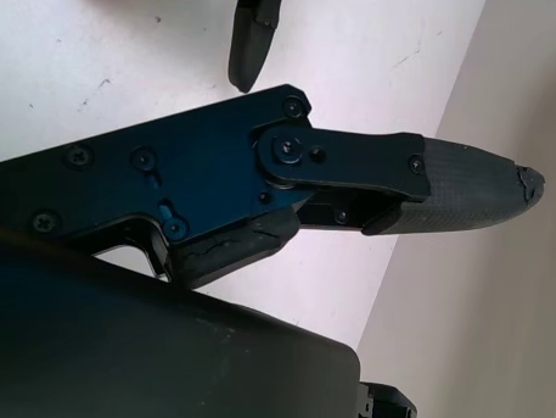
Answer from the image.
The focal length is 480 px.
[request] camera to the spot at column 29, row 84 longer than camera to the spot at column 347, row 24?
[reply] No
[request] How far is the spot at column 428, row 35 from me, looking through this camera?
[reply] 66.5 cm
[request] Find the depth of the spot at column 253, row 247.
[reply] 8.7 cm
[request] Give me the depth of the spot at column 181, row 132.
[reply] 8.5 cm
[request] How long would a straight line from the spot at column 253, row 247 to the spot at column 347, row 24 be?
[reply] 41.5 cm
